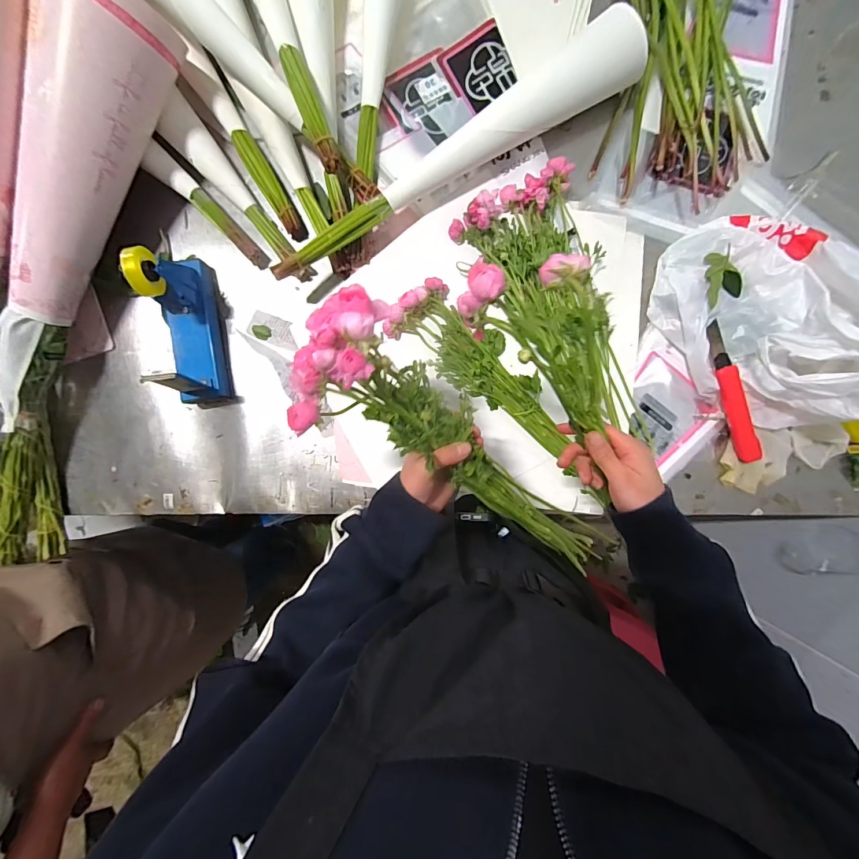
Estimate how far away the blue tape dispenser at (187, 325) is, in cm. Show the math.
Endpoints: (165, 257), (196, 405)
True span ≈ 20.6 cm
Apparent span = √((196 - 165)² + (405 - 257)²) = 151 px
Focal length ≈ 390 px
Depth = focal length × true span / apparent span = 390 × 20.6 / 151 = 53.2 cm
